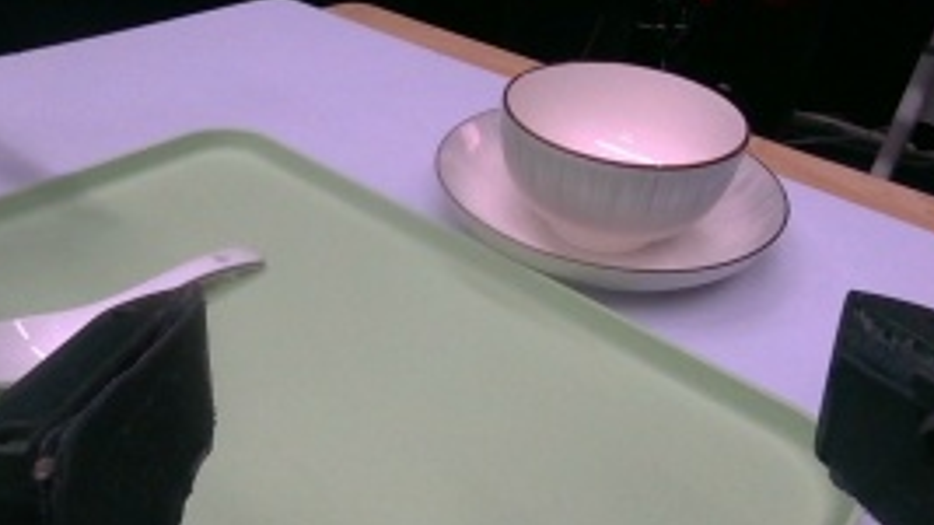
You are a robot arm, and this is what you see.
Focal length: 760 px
The white bowl is roughly 0.102 m across.
The actual distance between the pale green tray at column 519, row 519 and the white bowl at column 624, row 138 is close to 0.220 m.
In camera coordinates, the white dark-rimmed plate has a depth of 0.372 m.
